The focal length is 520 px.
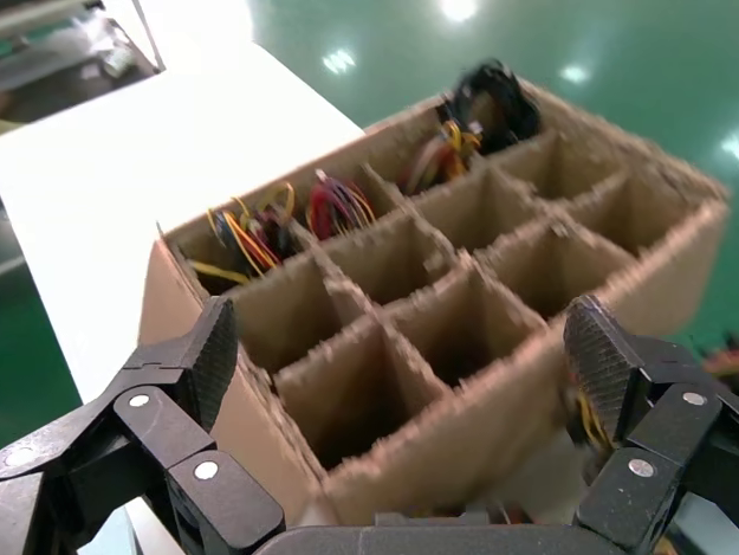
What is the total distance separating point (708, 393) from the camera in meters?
0.103

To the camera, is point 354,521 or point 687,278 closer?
point 354,521

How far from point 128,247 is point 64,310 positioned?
125mm

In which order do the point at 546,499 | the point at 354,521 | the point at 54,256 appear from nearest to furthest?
the point at 354,521, the point at 546,499, the point at 54,256

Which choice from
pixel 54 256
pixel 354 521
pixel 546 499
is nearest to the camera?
pixel 354 521

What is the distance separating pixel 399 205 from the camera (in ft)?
1.535

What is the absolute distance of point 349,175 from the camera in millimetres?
496

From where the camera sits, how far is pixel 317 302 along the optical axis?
0.428 metres

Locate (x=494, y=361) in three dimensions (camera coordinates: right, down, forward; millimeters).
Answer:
(100, 67, 412)

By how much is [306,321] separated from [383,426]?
0.349 ft

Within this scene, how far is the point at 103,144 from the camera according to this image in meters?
0.914

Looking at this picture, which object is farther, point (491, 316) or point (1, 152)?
point (1, 152)

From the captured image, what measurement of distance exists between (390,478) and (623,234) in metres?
0.336

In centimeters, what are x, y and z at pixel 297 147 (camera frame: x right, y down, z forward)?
(-12.4, -22.2, 88.4)

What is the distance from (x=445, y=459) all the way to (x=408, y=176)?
28.0cm

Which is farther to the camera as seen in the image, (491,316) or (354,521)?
(491,316)

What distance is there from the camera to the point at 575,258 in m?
0.438

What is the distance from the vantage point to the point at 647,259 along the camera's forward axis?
0.365 metres

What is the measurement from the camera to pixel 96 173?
870mm

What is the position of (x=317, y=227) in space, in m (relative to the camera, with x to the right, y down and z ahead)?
(-0.046, -0.043, 0.452)

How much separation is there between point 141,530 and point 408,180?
44.1cm

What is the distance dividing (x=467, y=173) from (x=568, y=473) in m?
0.272

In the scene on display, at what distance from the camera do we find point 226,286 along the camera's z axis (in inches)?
16.83
